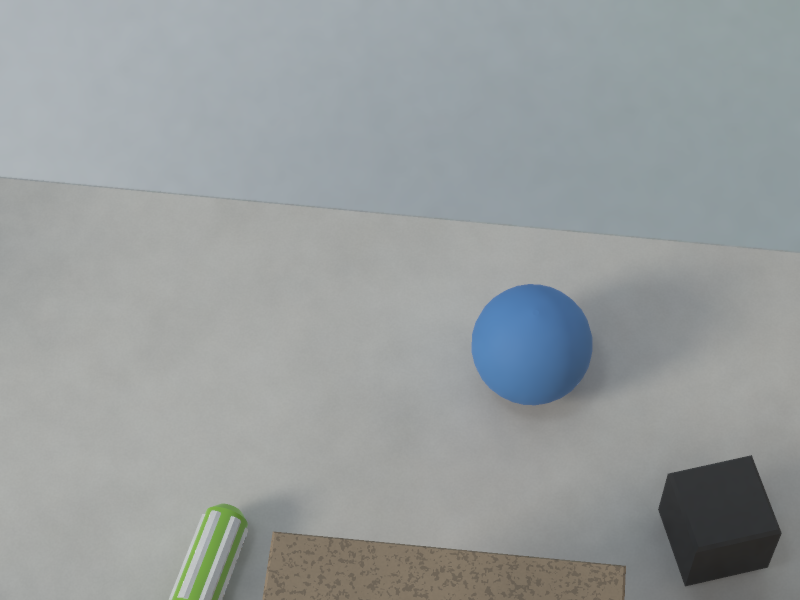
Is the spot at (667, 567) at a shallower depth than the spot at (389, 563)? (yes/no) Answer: no
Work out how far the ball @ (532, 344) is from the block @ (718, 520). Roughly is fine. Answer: 9 cm
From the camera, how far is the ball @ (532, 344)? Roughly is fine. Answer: 65 cm
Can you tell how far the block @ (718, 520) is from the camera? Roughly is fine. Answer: 63 cm
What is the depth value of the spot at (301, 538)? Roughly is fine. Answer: 56 cm
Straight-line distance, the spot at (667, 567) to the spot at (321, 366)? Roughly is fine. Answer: 14 cm
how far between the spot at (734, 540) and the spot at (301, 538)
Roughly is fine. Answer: 15 cm
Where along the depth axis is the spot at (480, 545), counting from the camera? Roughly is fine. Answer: 65 cm
